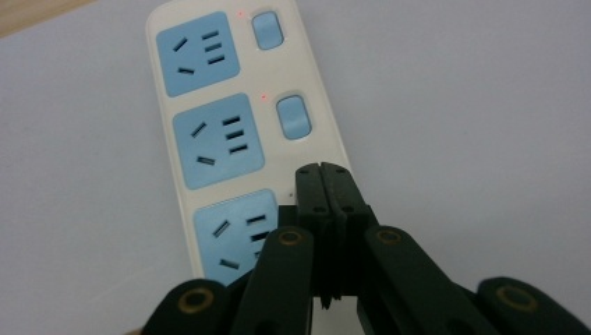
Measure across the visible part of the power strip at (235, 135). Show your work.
True size: about 7.0 cm
Opposite edges: (169, 149), (333, 115)
Size in the image = sqrt((333 - 169)^2 + (149 - 115)^2) = 167 px
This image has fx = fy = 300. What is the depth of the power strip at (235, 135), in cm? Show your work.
Depth = focal length * true size / size in the image = 300 * 7.0 / 167 = 12.6 cm
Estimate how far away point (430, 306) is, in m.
0.05
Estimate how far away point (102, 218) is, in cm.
15.7
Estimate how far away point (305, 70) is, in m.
0.13
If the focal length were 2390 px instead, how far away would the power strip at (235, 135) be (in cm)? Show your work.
Depth = focal length * true size / size in the image = 2390 * 7.0 / 167 = 100.2 cm
